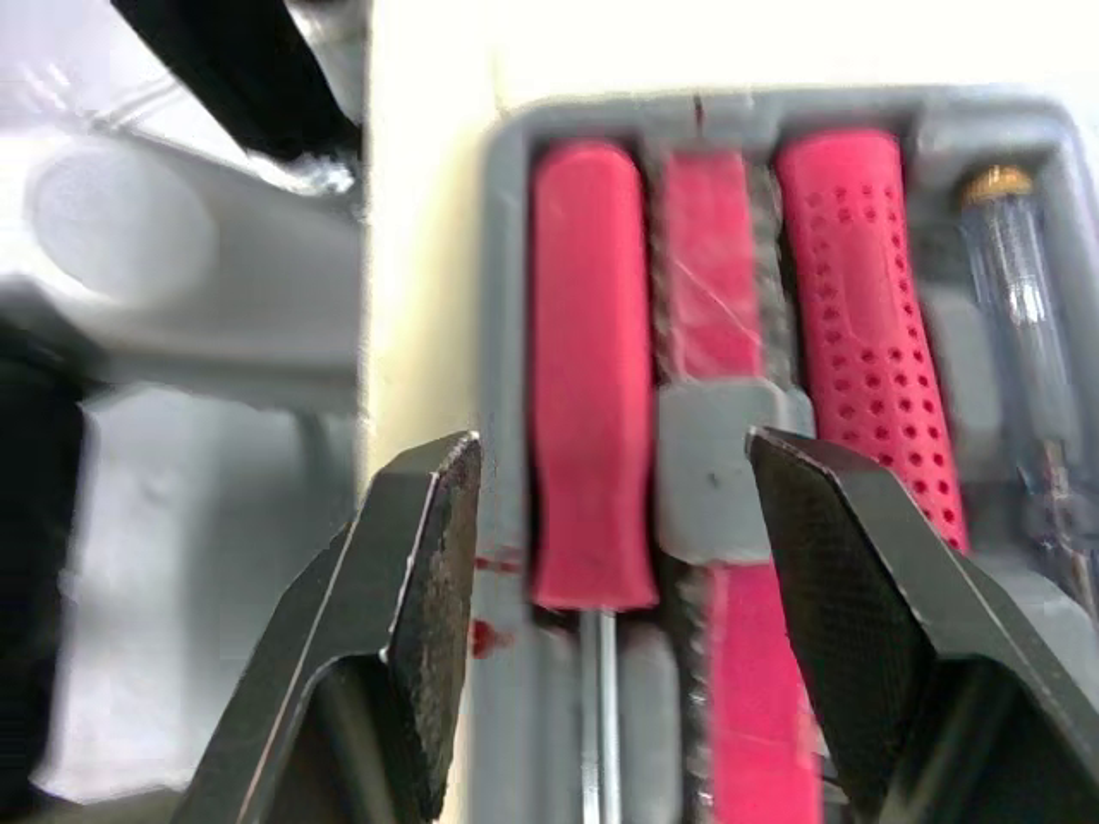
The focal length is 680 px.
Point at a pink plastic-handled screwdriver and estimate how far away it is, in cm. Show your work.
Pixel: (589, 290)
Edge pixels: (537, 483), (647, 482)
Size in the image = √((647 - 537)² + (483 - 482)²) = 110 px
Real size ≈ 1.9 cm
Depth = focal length · real size / size in the image = 680 · 1.9 / 110 = 11.7 cm
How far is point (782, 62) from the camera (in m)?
0.155
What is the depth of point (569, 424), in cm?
12.1
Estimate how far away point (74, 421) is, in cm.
25.1
